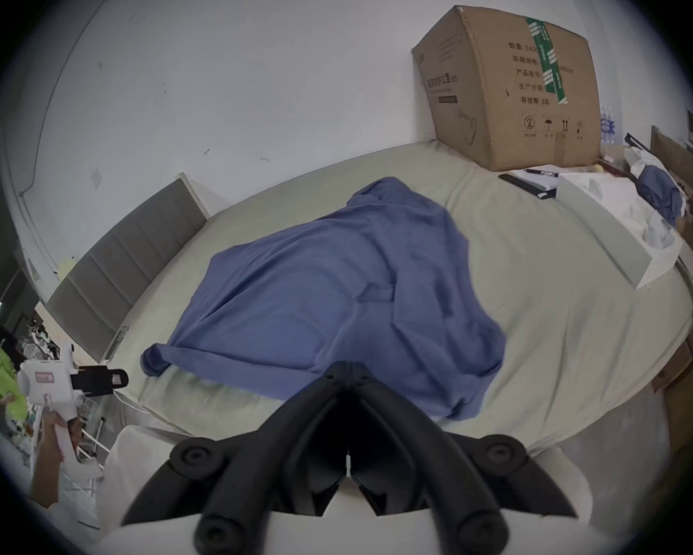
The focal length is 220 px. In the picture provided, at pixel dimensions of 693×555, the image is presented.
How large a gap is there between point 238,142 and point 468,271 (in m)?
1.302

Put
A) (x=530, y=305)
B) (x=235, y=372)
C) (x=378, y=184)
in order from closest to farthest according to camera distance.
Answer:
1. (x=530, y=305)
2. (x=235, y=372)
3. (x=378, y=184)

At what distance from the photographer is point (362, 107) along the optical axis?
872 millimetres

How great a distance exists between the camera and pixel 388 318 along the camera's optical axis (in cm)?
27.1

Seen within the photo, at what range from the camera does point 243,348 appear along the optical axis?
0.309m

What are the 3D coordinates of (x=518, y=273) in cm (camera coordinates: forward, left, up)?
(24.8, -24.0, 0.5)

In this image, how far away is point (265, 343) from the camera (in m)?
0.305

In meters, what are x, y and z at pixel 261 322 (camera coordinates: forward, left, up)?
(0.339, 0.139, -0.074)

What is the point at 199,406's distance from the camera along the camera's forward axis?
0.812ft

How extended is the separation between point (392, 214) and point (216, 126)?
47.95 inches

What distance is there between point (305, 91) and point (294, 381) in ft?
3.946

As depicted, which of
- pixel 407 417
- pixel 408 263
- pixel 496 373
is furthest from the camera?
pixel 408 263

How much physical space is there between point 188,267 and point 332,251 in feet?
2.055

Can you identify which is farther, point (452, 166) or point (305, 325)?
point (452, 166)

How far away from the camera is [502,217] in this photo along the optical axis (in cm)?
33.8

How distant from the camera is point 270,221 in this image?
68.5 centimetres

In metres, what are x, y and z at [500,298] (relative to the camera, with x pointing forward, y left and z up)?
(0.234, -0.195, -0.027)

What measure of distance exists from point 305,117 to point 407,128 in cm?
52.1

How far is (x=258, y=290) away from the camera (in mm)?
409

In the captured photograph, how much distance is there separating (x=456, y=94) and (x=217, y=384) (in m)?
0.977

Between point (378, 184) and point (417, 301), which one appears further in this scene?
point (378, 184)

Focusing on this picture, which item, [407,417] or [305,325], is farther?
[305,325]

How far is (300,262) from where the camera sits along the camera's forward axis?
0.430 m
